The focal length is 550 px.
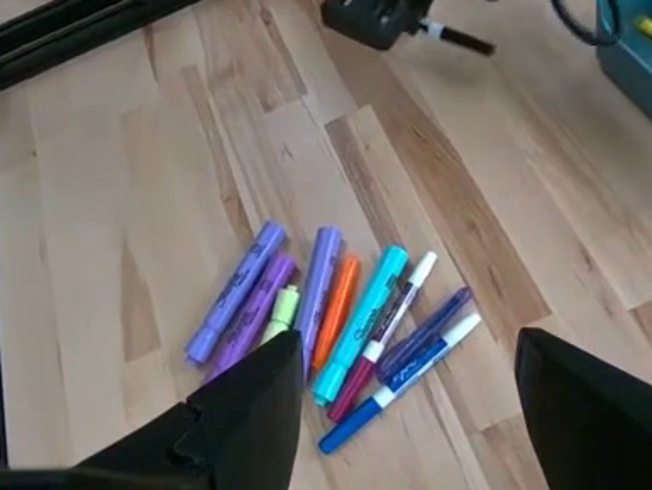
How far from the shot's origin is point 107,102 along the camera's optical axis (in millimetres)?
562

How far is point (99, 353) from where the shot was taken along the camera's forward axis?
0.439 m

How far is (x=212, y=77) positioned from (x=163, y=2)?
0.115m

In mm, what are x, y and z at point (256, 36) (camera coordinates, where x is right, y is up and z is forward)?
(-68, 206, 552)

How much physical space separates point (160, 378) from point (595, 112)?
1.290 ft

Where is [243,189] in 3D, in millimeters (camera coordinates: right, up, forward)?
(-69, 47, 474)

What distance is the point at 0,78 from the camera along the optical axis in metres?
0.601

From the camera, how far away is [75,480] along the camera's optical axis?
3.8 centimetres

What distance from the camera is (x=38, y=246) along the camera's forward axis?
503 mm

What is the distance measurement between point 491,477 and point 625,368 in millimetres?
110

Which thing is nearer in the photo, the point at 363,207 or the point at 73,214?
the point at 363,207

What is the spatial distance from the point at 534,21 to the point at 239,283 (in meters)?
0.341

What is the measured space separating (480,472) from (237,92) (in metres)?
0.387

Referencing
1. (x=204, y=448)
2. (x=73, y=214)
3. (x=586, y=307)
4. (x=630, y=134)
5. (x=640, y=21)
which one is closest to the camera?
(x=204, y=448)

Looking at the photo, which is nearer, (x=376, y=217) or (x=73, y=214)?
(x=376, y=217)

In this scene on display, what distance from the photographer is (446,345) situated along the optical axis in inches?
14.25

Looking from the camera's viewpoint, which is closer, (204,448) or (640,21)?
(204,448)

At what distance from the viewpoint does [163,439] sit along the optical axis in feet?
0.213

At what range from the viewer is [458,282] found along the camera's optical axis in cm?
38.9

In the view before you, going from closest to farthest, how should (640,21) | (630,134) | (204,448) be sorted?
(204,448), (630,134), (640,21)

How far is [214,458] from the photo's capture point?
6.1cm

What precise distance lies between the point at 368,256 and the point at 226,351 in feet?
0.411

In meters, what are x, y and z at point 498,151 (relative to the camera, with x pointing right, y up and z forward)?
(0.137, 0.074, 0.427)
